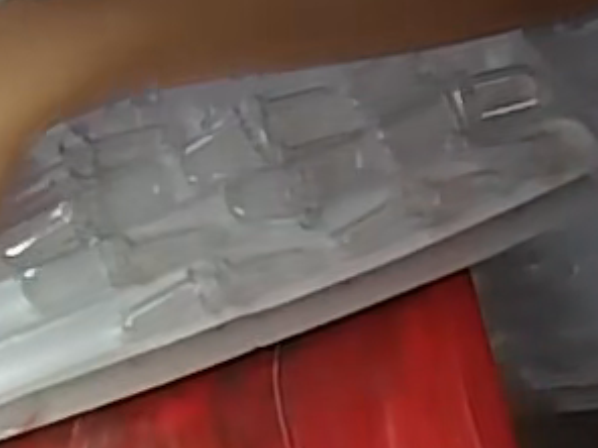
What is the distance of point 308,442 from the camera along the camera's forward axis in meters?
0.439

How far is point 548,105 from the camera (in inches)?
18.76

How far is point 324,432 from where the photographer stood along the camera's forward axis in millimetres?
440

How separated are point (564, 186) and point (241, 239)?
0.124 meters

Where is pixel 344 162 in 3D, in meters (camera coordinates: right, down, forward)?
(0.018, -0.025, 0.470)

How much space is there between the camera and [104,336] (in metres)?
0.403

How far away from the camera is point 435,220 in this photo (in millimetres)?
437

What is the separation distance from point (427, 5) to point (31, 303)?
0.177m

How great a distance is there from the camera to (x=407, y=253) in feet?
1.415

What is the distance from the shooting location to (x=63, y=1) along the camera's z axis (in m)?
0.374

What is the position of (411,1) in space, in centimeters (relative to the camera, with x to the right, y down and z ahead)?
(3.7, -7.5, 38.7)

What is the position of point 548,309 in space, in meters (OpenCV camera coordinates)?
(0.165, 0.056, 0.802)

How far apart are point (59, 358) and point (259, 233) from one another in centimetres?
8.9

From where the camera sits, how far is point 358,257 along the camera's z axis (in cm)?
42.7

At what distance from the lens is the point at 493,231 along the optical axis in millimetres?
447
